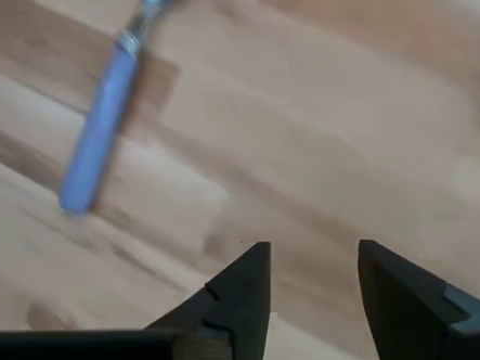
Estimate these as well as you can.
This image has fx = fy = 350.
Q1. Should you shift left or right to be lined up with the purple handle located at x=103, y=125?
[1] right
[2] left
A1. 2

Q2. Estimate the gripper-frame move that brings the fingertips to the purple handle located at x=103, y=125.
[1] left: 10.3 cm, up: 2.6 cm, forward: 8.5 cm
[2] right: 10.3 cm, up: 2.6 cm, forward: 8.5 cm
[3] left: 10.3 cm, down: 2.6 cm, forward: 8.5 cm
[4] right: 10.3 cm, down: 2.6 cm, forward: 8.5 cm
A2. 1

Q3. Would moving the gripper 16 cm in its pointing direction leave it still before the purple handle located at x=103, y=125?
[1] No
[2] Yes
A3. 1

